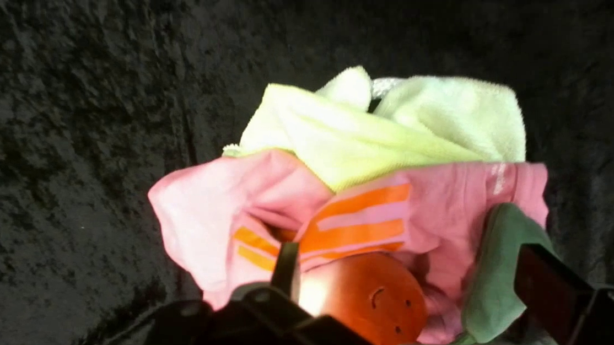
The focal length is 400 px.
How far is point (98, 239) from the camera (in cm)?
34.2
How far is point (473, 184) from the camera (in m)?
0.23
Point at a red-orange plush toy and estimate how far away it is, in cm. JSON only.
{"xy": [365, 297], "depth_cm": 20.3}
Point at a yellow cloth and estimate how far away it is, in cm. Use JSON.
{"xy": [360, 138], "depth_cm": 23.4}
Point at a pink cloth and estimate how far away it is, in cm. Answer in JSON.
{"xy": [458, 193], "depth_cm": 22.8}
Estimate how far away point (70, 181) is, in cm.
33.5
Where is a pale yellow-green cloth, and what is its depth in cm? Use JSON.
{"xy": [458, 112], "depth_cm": 26.1}
